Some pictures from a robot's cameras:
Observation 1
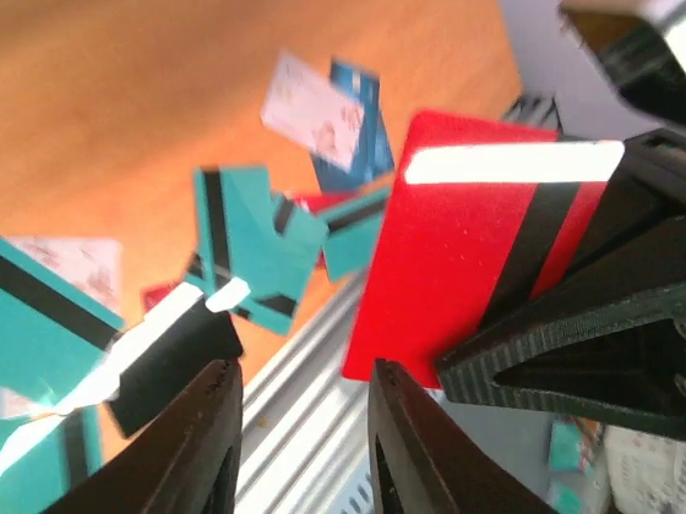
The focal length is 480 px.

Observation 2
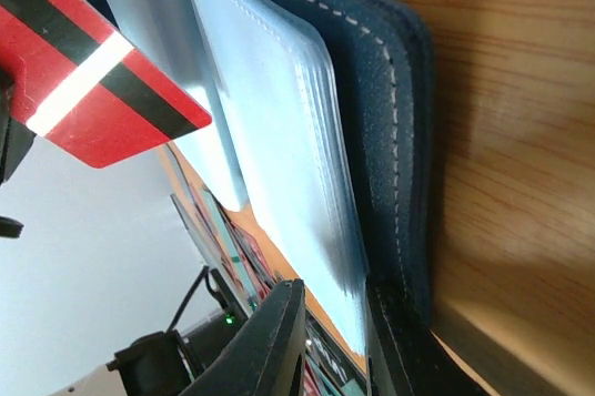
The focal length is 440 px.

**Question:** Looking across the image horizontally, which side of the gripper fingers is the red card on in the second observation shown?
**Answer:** left

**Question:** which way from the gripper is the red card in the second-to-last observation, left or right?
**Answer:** right

